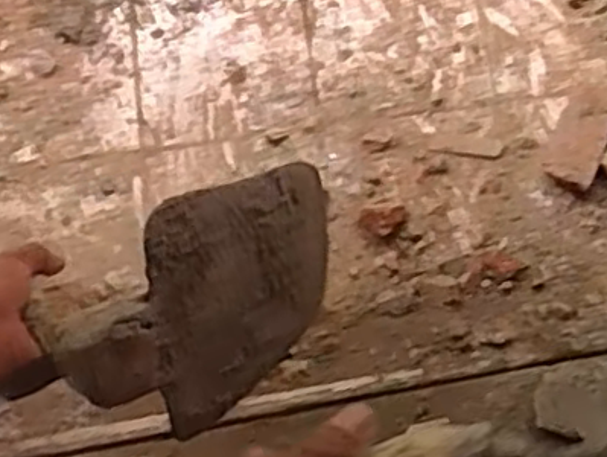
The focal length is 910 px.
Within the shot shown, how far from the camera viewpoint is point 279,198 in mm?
617

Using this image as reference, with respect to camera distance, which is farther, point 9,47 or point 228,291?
point 9,47

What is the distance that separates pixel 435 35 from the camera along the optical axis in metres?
1.512

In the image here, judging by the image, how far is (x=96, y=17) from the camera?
1.569 meters

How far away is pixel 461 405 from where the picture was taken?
1.303 meters

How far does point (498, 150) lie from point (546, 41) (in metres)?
0.209

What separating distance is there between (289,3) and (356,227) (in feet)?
1.357

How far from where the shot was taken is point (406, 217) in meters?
1.429

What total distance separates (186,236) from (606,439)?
285 millimetres

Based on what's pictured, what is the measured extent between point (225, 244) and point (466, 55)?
1020 mm

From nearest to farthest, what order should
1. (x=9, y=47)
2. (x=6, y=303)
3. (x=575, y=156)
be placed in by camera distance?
(x=6, y=303) < (x=575, y=156) < (x=9, y=47)

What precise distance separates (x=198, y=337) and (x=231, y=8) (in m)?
1.084

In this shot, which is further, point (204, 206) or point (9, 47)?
point (9, 47)

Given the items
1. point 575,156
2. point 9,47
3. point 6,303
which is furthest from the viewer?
point 9,47

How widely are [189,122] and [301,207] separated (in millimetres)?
902

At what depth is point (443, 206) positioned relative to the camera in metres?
1.430

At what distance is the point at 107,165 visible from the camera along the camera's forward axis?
1.503 m

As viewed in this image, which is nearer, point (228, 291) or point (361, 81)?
point (228, 291)

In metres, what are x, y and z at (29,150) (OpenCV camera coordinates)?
(-0.447, -0.128, 1.520)

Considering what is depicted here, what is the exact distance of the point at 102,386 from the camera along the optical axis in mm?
526

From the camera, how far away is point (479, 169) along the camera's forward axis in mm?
1444

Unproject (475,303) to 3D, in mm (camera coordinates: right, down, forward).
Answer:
(261, 114, 1375)

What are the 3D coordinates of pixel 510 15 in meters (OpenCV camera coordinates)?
(0.347, -0.356, 1.509)
